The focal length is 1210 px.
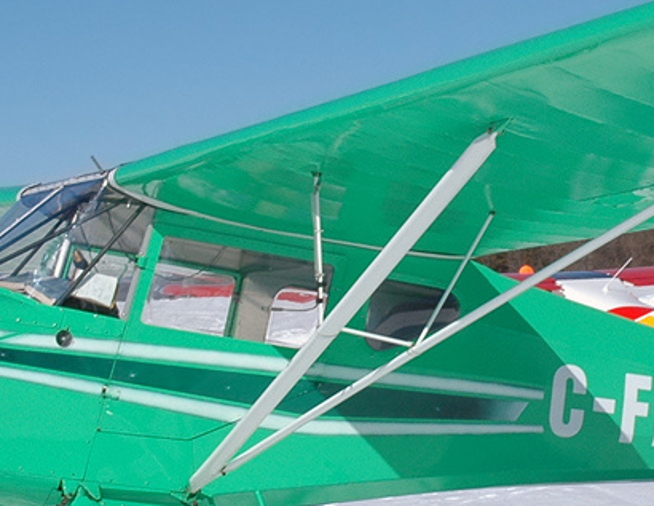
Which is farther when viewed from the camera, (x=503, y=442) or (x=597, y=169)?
(x=503, y=442)

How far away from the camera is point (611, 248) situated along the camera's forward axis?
5594 cm

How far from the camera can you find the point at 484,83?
397 centimetres

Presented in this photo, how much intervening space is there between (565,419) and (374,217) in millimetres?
1445

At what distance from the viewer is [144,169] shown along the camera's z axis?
500 centimetres

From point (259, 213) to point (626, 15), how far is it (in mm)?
2192

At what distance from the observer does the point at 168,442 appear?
5032 mm

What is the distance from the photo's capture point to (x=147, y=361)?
5027mm

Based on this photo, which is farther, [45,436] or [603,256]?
[603,256]

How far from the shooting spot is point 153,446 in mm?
5003

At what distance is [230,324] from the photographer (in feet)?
17.6

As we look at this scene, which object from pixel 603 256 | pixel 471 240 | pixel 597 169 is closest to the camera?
pixel 597 169

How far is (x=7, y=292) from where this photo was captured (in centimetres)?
490

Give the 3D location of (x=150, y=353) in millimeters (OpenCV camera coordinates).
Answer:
(-727, 419, 5041)

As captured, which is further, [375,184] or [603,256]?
[603,256]

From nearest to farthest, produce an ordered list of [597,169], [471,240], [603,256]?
[597,169] < [471,240] < [603,256]

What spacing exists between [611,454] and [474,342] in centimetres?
92

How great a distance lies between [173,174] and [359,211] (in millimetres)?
813

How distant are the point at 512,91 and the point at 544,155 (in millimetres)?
607

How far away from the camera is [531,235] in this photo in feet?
18.5

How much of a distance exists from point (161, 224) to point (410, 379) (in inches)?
52.6

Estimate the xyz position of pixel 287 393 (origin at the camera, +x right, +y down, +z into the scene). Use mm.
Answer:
(-165, 599, 5128)

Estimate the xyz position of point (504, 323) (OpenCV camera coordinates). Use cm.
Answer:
(86, 34, 578)
